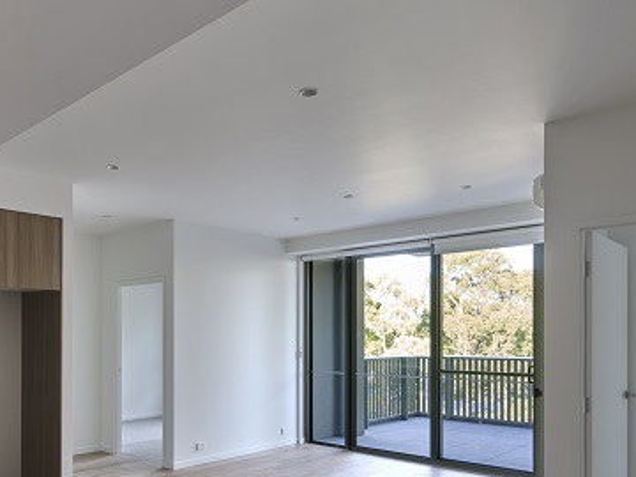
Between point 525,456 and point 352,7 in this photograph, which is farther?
point 525,456

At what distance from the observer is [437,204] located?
621 centimetres

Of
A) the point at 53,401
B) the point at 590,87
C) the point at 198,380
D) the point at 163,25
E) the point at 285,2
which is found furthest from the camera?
the point at 198,380

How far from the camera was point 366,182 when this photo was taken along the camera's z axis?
5166 millimetres

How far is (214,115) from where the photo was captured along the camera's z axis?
3.46 meters

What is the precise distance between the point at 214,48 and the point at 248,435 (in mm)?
5263

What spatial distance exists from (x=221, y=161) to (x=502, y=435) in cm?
505

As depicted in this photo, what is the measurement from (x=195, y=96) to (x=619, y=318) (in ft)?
9.85

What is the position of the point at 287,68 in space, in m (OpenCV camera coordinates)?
(-0.17, -0.75, 2.93)

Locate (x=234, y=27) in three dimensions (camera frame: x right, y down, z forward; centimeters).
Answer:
(-35, -81, 251)

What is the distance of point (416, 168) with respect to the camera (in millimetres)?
4816

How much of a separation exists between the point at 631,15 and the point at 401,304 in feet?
16.1

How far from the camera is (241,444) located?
6.84m

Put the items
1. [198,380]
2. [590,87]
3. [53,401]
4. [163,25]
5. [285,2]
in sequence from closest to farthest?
[163,25]
[285,2]
[590,87]
[53,401]
[198,380]

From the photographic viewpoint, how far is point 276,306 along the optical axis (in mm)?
7619

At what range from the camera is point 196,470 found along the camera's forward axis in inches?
236

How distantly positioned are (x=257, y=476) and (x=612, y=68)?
14.6 feet

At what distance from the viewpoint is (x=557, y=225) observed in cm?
390

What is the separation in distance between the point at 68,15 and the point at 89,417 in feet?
19.5

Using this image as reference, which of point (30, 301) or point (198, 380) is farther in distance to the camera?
point (198, 380)

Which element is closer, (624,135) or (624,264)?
(624,135)

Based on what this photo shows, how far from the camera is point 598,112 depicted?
3.85 metres

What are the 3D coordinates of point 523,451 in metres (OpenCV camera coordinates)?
(2.11, 2.30, 6.96)
